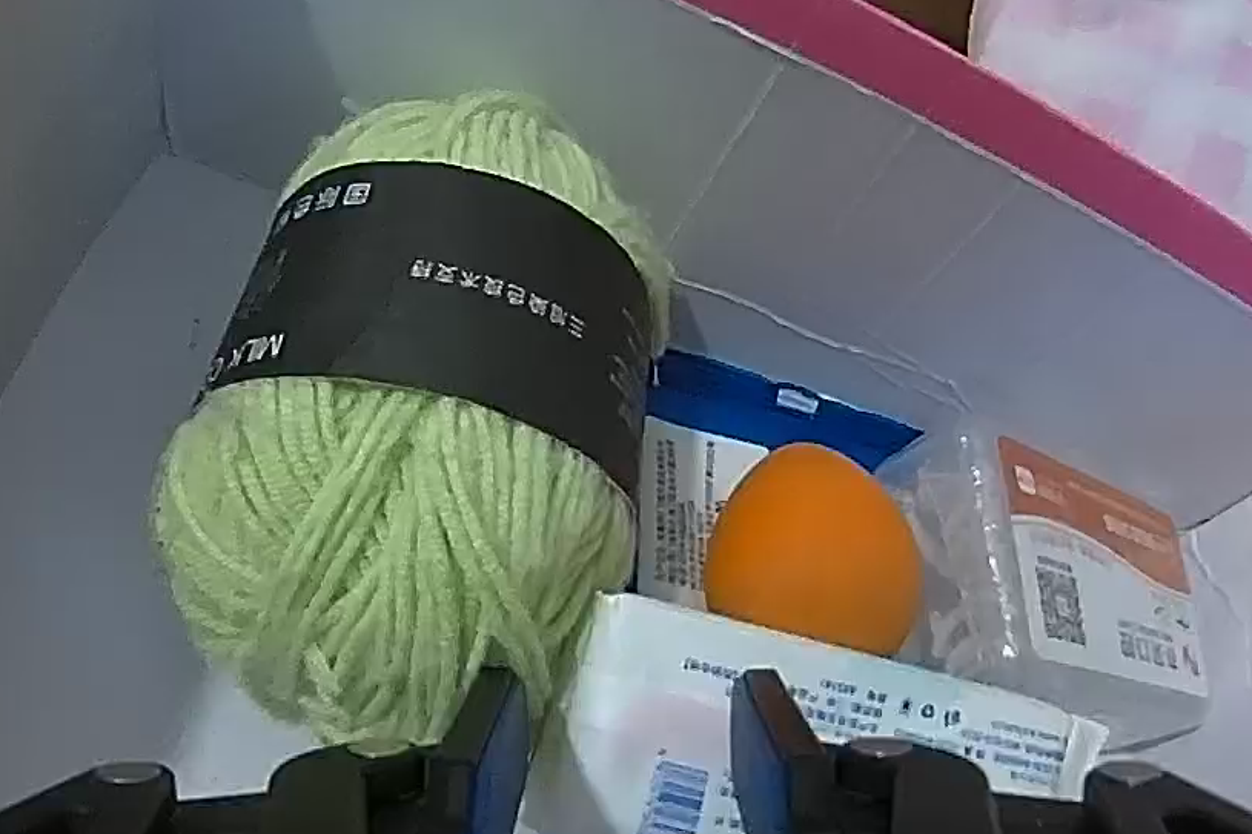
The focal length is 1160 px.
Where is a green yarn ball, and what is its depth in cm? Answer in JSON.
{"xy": [392, 496], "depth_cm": 15.9}
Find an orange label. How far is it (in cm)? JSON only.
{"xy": [1083, 573], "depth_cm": 21.9}
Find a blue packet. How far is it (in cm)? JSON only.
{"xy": [761, 404], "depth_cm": 25.1}
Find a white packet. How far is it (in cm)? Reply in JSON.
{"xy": [675, 728], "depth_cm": 16.4}
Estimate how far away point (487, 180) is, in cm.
17.8
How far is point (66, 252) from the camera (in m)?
0.21
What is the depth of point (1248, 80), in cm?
22.8
